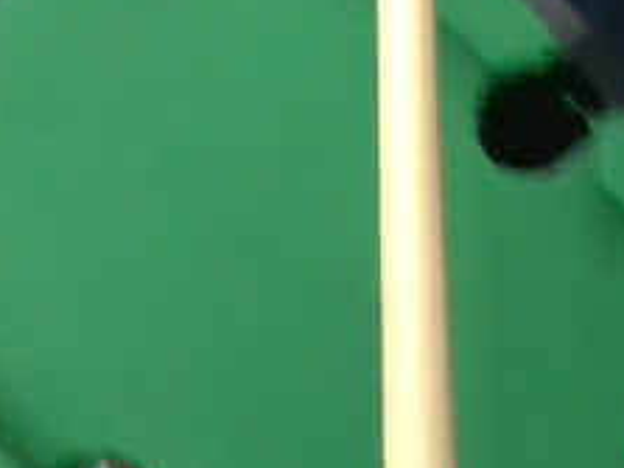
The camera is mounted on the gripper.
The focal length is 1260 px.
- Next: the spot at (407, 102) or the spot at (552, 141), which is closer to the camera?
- The spot at (407, 102)
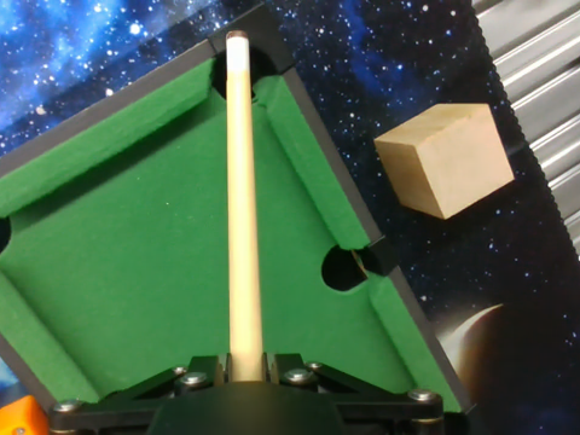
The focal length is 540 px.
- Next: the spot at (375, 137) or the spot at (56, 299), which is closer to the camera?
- The spot at (56, 299)
